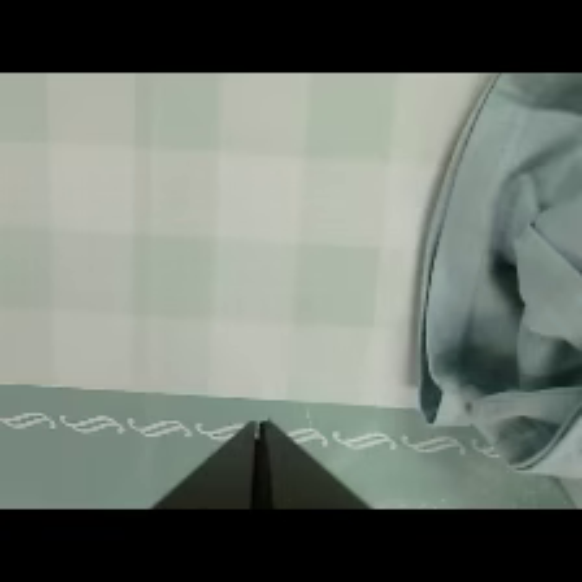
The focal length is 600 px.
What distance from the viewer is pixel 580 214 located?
11.25 inches

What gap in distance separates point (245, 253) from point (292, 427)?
0.096 m

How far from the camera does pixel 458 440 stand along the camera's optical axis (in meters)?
0.318

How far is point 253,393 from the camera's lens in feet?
1.034

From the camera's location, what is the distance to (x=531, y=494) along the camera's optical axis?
0.320 meters

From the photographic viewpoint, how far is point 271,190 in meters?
0.292

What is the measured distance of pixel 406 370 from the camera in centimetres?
31.1

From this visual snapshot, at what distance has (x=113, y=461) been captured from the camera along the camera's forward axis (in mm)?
325

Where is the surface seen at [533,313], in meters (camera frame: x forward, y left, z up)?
(0.288, -0.136, 0.005)

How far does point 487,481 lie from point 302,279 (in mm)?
149

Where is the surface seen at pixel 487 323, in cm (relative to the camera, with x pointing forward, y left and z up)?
(30.4, -12.0, 0.0)

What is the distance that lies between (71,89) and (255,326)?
145 mm

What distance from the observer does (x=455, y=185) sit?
286 mm

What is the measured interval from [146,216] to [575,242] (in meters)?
0.206

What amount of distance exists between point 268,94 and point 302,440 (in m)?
0.177

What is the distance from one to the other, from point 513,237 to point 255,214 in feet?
0.417

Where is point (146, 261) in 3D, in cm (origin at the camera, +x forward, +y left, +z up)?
(30.2, 5.4, 3.2)

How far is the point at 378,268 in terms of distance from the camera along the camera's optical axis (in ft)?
0.984
